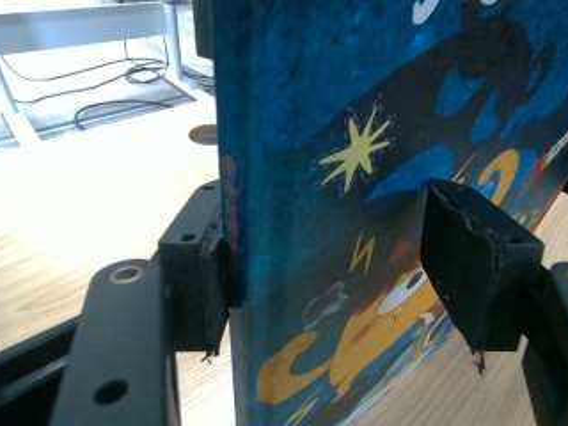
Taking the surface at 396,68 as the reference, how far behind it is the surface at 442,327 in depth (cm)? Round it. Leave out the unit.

14

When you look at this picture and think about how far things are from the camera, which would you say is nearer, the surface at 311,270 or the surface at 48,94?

surface at 311,270

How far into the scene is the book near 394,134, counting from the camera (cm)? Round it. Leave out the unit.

8

